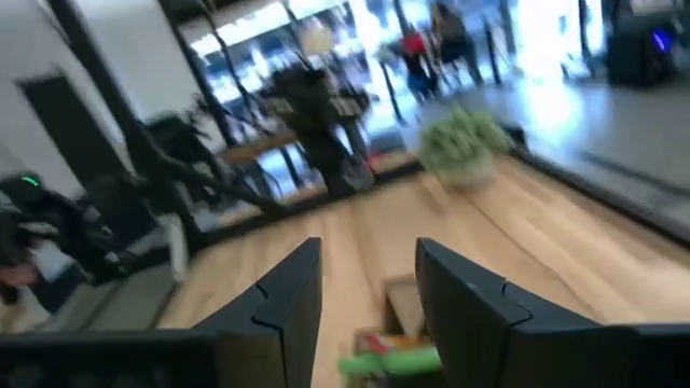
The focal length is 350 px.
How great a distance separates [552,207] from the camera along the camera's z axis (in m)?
0.516

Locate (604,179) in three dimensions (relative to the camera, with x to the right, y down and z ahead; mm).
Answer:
(1460, -71, 1946)

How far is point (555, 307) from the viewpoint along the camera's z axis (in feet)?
0.210

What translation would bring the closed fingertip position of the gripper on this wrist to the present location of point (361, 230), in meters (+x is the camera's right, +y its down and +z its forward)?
(0.023, 0.051, 0.541)

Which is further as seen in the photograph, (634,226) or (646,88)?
(646,88)

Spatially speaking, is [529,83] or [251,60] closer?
[251,60]

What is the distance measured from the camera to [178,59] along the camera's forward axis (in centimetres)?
269.2

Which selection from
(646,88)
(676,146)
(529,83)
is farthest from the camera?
(529,83)

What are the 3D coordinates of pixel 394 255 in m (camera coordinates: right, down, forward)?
(0.078, 0.099, 0.546)

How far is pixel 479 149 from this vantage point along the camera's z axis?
24.45 inches

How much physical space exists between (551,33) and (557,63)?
0.990 ft

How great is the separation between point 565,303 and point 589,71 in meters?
3.784

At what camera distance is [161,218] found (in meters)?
0.795

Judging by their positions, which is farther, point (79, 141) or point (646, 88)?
point (79, 141)

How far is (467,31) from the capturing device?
3.794 meters

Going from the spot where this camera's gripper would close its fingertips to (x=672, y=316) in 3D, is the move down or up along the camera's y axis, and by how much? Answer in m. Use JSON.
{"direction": "down", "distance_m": 0.096}

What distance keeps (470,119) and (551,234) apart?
0.254m

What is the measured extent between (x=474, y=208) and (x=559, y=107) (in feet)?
9.997

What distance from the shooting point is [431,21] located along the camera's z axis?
12.306 feet

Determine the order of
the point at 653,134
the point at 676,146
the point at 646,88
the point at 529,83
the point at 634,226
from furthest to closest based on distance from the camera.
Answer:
1. the point at 529,83
2. the point at 646,88
3. the point at 653,134
4. the point at 676,146
5. the point at 634,226

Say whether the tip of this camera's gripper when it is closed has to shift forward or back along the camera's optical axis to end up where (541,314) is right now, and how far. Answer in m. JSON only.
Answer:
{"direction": "back", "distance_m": 0.048}

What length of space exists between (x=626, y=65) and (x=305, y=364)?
3.745 metres

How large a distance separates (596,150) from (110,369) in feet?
9.010

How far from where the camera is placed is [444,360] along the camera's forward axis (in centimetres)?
8.5

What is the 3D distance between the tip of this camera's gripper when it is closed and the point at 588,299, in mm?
367

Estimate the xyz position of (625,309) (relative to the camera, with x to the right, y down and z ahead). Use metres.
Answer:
(0.276, 0.115, 0.340)

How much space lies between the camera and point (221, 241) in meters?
0.843
